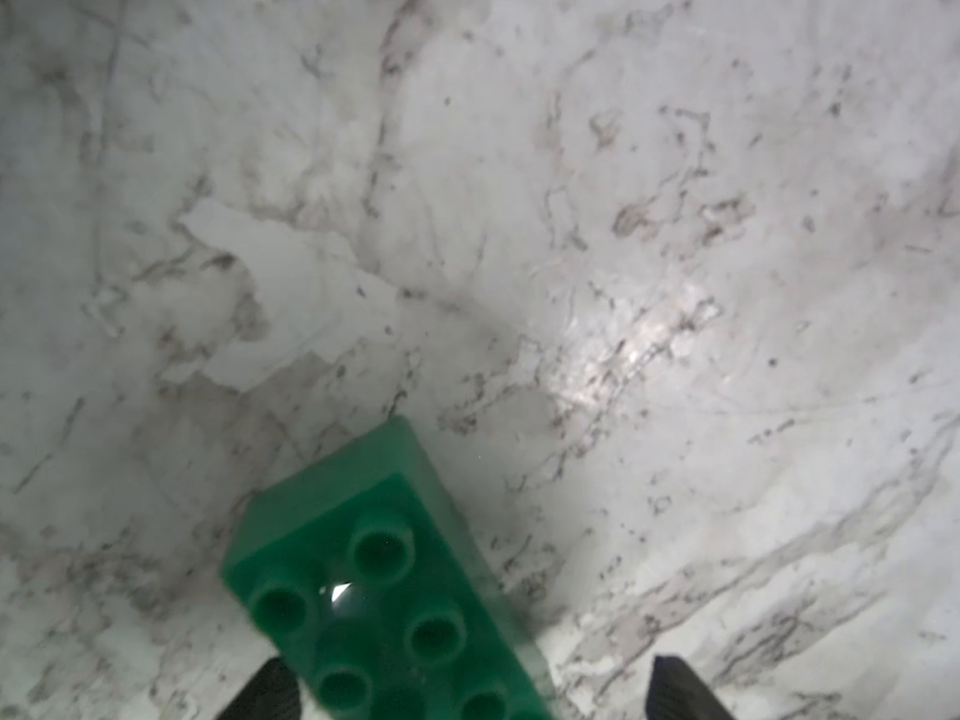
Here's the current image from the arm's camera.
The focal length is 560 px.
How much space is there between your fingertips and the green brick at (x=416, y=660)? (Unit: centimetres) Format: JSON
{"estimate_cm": 2.2}
